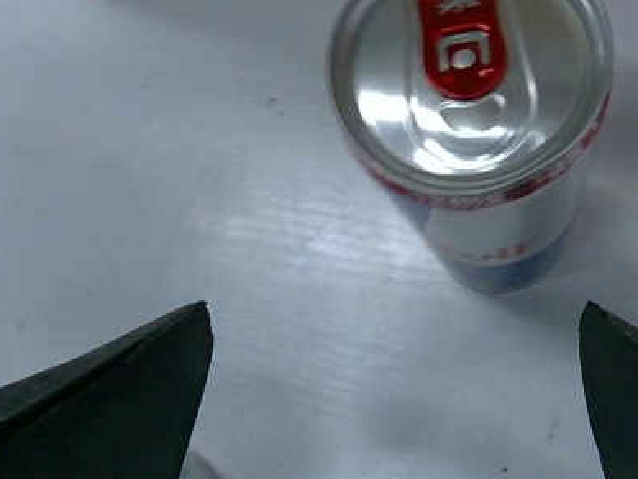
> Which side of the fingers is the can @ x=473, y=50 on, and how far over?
right by 1.5 cm
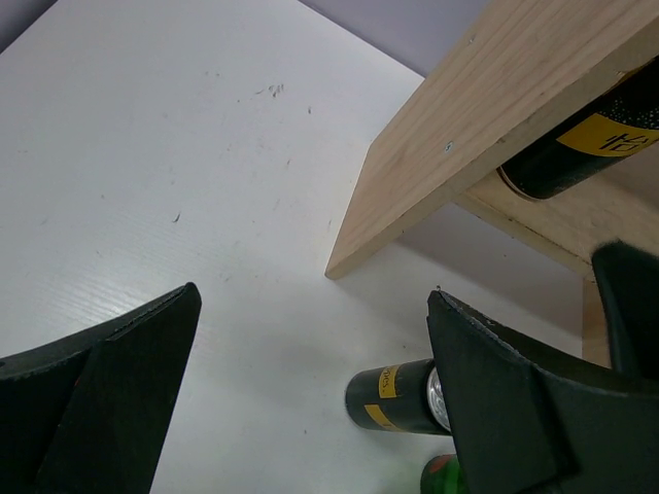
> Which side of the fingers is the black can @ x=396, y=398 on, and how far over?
right by 5.9 cm
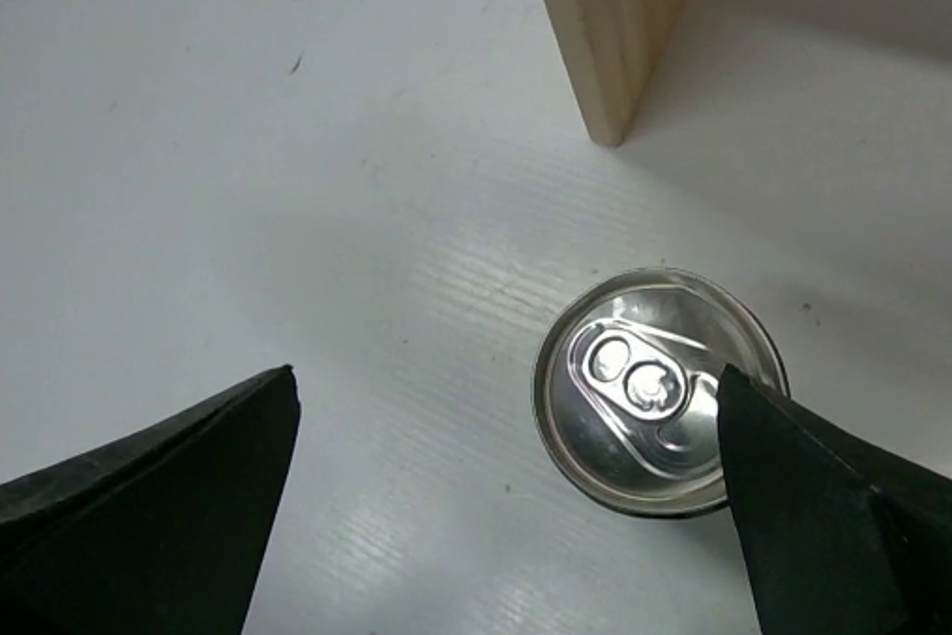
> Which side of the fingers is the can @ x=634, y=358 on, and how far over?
right by 2.8 cm
